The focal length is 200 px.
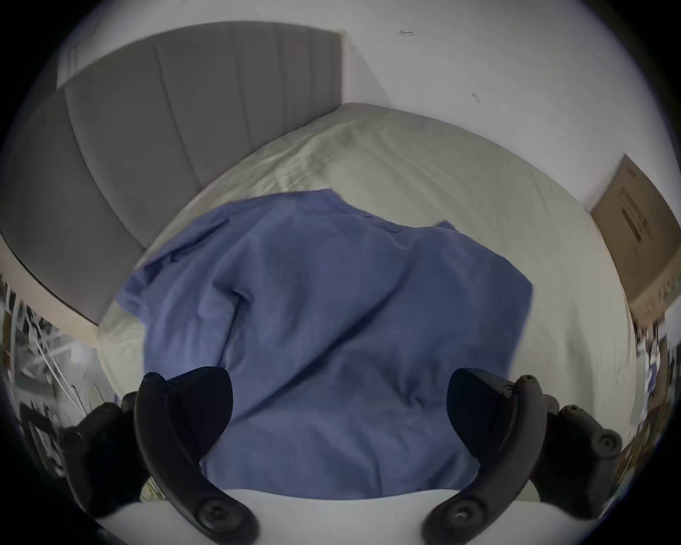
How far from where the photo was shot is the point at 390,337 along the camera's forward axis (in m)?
0.175

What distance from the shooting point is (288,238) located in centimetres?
21.5

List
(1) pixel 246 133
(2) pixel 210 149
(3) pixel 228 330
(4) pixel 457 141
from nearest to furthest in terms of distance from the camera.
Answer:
(3) pixel 228 330 → (2) pixel 210 149 → (1) pixel 246 133 → (4) pixel 457 141

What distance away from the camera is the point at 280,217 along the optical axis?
229mm

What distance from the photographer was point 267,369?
15.4cm

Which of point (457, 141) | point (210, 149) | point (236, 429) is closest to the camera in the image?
point (236, 429)

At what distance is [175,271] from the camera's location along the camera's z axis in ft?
0.639

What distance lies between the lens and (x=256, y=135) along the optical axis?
378 millimetres

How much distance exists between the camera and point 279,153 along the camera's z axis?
0.376 meters

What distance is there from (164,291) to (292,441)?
21.4 cm

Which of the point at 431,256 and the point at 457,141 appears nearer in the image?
the point at 431,256

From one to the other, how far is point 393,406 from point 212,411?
0.139 meters

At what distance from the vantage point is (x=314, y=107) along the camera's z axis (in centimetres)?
52.8

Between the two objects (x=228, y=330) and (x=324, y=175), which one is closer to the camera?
(x=228, y=330)

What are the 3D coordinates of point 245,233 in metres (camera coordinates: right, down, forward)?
(-0.112, -0.047, 0.217)

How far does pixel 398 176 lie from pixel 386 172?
0.076 ft

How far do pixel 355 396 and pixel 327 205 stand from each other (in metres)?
0.234

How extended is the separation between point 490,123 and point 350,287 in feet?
3.339

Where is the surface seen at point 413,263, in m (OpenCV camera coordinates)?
(0.079, -0.011, 0.213)

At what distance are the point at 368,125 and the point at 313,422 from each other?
2.244ft

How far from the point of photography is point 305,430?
127mm

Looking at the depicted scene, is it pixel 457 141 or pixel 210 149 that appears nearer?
pixel 210 149

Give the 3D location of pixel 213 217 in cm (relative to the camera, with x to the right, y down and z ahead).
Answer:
(-18.1, -8.0, 24.3)
